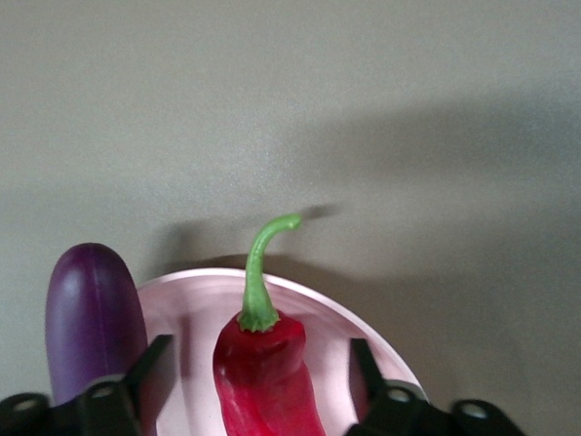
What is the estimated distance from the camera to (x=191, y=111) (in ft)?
0.606

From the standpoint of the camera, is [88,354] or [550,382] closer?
[88,354]

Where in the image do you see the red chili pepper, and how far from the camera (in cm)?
[267,380], 15.1 cm

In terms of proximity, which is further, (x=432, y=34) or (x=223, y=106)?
(x=223, y=106)

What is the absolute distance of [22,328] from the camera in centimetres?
22.8

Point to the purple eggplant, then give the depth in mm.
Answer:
(93, 321), 141 mm

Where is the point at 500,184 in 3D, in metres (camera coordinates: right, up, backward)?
(0.090, 0.014, -0.162)

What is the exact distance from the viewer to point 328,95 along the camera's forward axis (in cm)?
17.1

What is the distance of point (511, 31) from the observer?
0.153 m

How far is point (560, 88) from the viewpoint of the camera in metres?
0.153

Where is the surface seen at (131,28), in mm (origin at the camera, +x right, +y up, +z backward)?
(-78, 93, -185)

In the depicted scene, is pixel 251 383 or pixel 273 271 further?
pixel 273 271

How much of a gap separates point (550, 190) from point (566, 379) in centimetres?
8.6

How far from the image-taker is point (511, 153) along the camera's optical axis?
16.0 cm

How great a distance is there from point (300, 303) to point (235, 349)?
35 mm

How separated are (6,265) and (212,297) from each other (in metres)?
0.138

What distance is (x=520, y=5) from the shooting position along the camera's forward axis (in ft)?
0.496

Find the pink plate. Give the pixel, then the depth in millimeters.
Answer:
(189,307), 189 millimeters

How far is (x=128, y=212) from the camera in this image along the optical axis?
0.655 feet

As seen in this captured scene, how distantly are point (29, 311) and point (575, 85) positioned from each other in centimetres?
30.2
